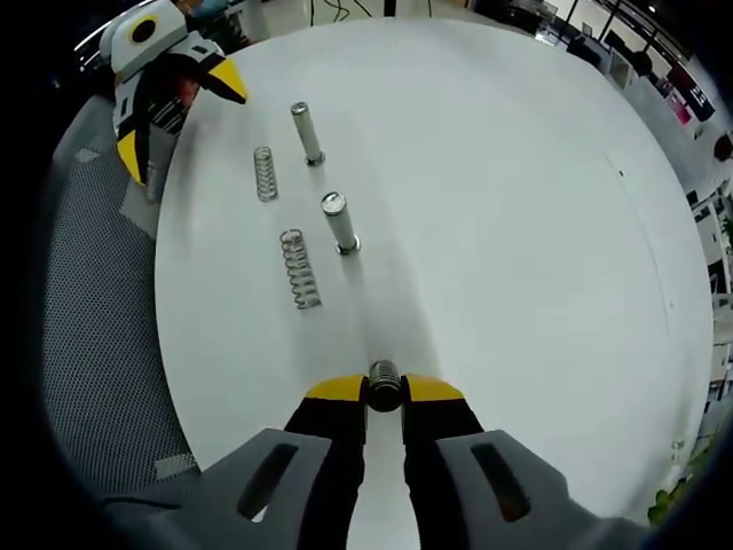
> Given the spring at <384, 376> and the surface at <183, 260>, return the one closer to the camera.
The spring at <384, 376> is closer.
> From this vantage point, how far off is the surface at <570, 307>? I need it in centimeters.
Around 14.6 centimeters.
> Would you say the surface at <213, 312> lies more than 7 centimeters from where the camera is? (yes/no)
yes
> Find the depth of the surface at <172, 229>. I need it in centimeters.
It's 17.2 centimeters away.
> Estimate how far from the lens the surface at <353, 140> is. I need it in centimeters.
The camera is 18.7 centimeters from the surface at <353, 140>.
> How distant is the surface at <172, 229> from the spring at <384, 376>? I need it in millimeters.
About 229 millimeters apart.
